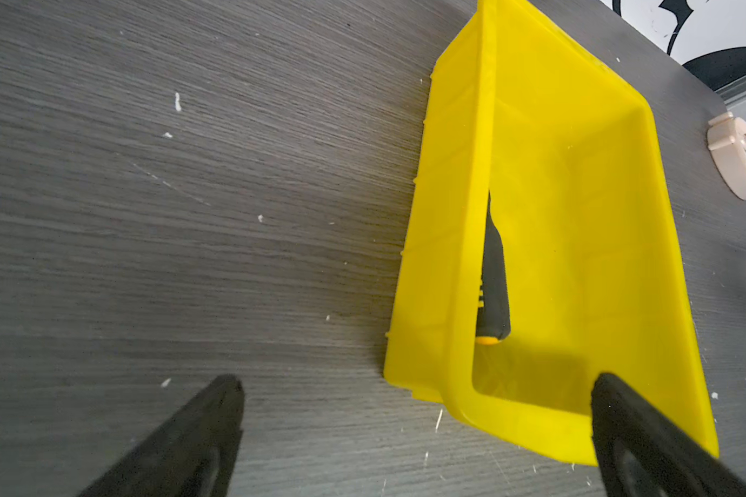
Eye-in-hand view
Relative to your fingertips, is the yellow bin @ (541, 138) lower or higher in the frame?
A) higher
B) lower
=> A) higher
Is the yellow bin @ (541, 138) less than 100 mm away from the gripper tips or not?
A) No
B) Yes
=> A) No
